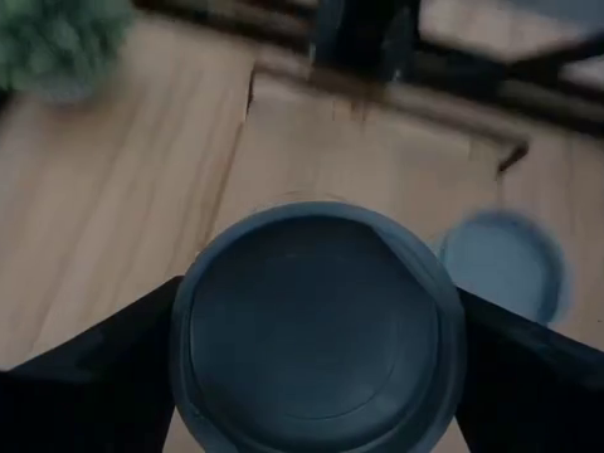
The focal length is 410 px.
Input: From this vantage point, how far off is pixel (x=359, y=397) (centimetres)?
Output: 9.5 cm
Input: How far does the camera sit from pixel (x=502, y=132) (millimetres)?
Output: 531 mm
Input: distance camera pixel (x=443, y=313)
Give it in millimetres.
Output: 94 mm
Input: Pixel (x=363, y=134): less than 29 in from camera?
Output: yes
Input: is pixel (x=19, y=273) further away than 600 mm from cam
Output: no
